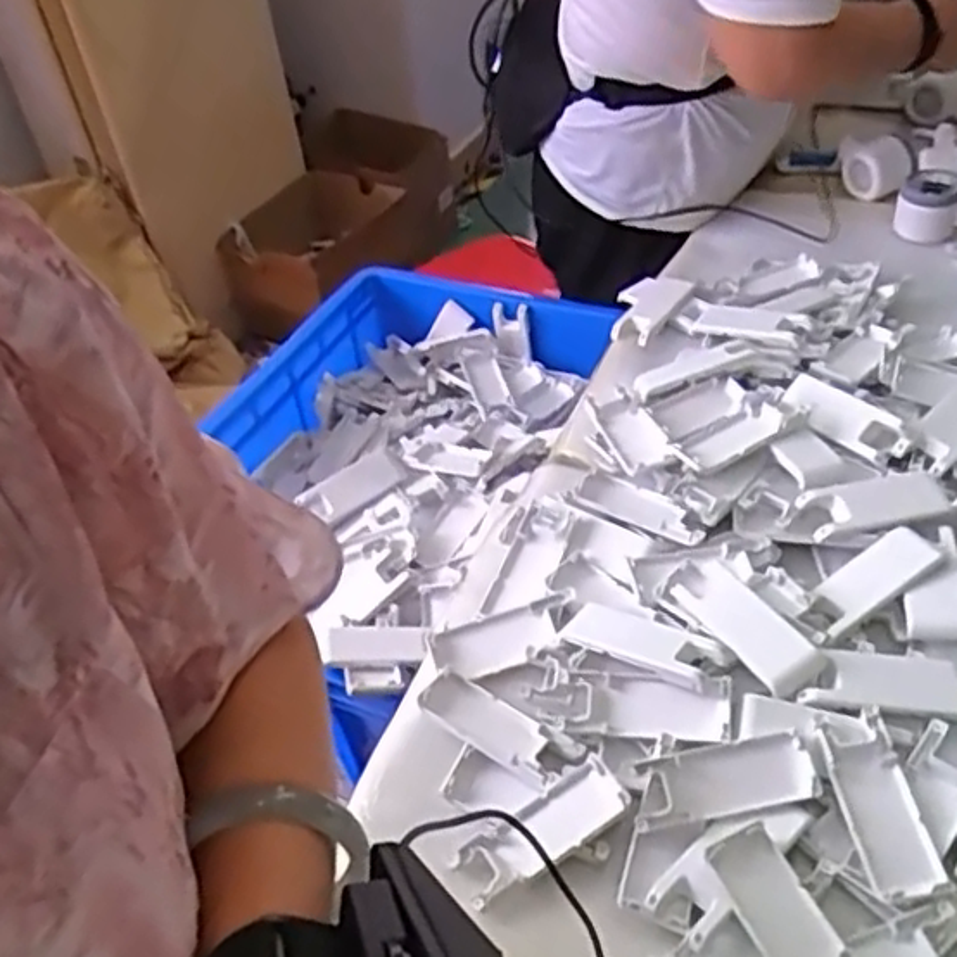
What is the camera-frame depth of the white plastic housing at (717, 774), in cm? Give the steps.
Edge pixels: (636, 815), (818, 778)
Real size across the view ≈ 10.5 cm
Size in the image = √((818 − 636)² + (815 − 778)²) = 186 px
Focal length ≈ 970 px
Distance = focal length × real size ÷ size in the image = 970 × 10.5 ÷ 186 = 54.8 cm
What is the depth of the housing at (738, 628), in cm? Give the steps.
Edge pixels: (680, 570), (809, 683)
Real size across the view ≈ 10.8 cm
Size in the image = √((809 − 680)² + (683 − 570)²) = 171 px
Distance = focal length × real size ÷ size in the image = 970 × 10.8 ÷ 171 = 61.3 cm
